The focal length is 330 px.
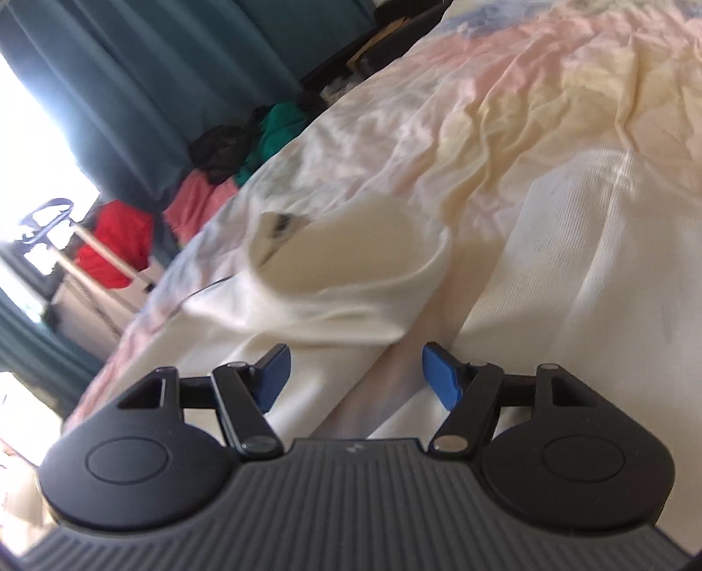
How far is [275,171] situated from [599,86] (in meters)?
0.420

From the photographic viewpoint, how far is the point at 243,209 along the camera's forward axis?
0.425m

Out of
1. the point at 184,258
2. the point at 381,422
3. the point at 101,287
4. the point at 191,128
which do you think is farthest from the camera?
the point at 191,128

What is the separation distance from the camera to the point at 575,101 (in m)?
0.217

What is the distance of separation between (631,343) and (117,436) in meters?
0.170

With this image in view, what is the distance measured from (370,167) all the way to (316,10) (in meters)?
1.520

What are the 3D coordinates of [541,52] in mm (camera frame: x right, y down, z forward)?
(227, -271, 284)

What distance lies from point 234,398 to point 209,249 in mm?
372

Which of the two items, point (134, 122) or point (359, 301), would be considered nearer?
point (359, 301)

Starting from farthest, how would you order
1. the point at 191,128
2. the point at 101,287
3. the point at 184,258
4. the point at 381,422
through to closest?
the point at 191,128, the point at 101,287, the point at 184,258, the point at 381,422

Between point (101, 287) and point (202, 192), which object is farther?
point (202, 192)

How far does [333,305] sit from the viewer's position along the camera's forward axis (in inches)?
5.58

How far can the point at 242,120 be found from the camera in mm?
1296

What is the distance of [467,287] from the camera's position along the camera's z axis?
6.85 inches

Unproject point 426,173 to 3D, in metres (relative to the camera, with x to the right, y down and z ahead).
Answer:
(0.062, -0.088, 0.274)

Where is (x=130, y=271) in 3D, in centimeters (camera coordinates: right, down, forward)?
(-82.3, -0.6, 98.5)

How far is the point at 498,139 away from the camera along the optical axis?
24.3 centimetres

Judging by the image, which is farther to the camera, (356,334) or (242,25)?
(242,25)

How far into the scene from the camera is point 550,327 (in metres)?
0.122

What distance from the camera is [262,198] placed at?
41.3cm

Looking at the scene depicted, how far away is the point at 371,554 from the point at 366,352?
120 millimetres

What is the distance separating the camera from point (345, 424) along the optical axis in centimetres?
14.9

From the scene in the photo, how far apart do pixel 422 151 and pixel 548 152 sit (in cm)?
12.5
